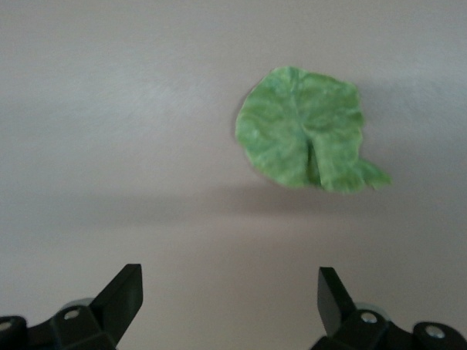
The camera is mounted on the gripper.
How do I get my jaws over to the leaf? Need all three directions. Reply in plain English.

Approximately 58 millimeters right, 97 millimeters up and 119 millimeters forward.

